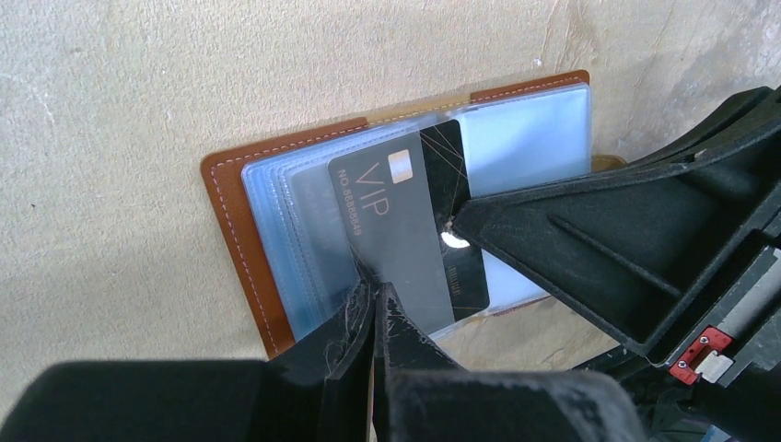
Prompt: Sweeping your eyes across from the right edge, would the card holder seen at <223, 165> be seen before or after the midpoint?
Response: after

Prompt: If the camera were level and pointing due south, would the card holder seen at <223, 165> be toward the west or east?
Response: east

